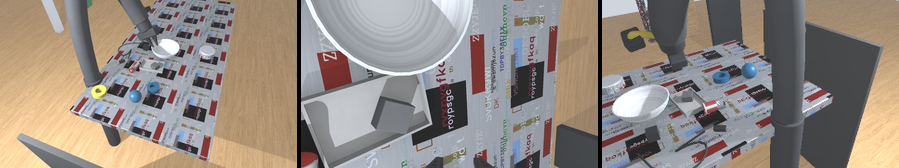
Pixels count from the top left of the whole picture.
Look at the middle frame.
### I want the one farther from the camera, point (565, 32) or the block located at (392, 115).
point (565, 32)

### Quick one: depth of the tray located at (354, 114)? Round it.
0.23 meters

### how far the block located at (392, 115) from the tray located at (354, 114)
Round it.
0.04 meters

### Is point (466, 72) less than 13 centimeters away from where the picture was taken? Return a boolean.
false

